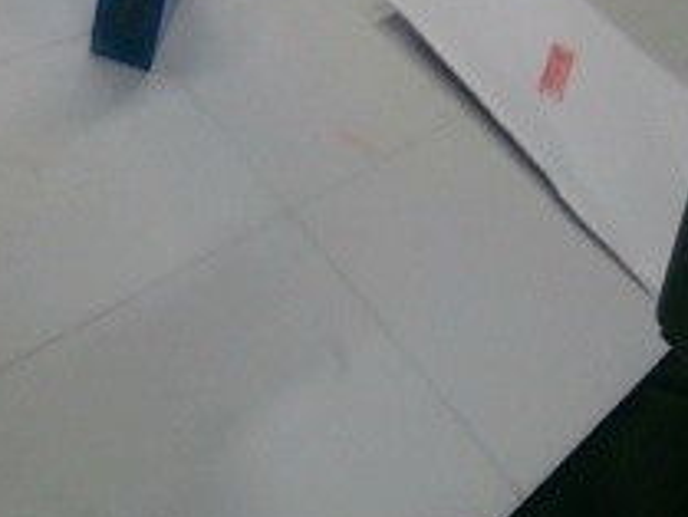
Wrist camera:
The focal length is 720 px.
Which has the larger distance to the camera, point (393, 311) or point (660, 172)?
Point (660, 172) is the more distant one.

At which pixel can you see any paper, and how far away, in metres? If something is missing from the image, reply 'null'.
(590, 100), 0.302 m

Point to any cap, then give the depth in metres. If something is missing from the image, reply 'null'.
null

